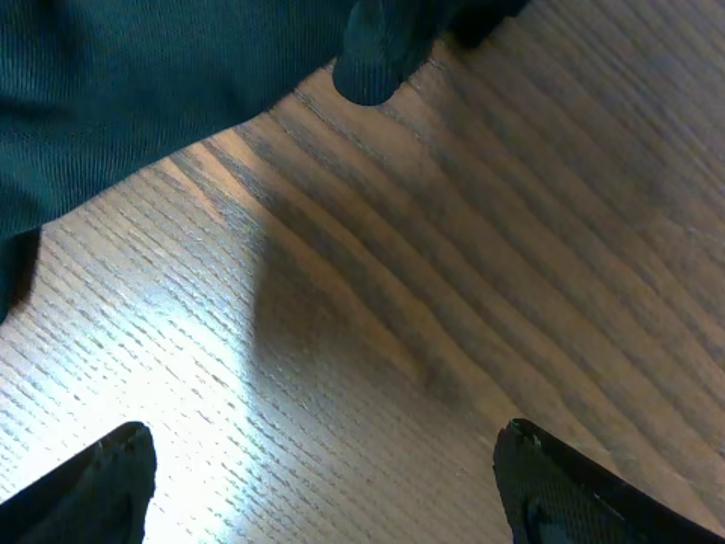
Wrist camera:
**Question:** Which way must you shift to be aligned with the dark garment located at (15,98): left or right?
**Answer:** Left, I think.

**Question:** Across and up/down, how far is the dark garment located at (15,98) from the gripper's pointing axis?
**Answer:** The gripper should go 3.0 inches to the left and 2.3 inches up.

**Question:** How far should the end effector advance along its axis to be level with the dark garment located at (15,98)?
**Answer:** Approx. 2.2 inches.

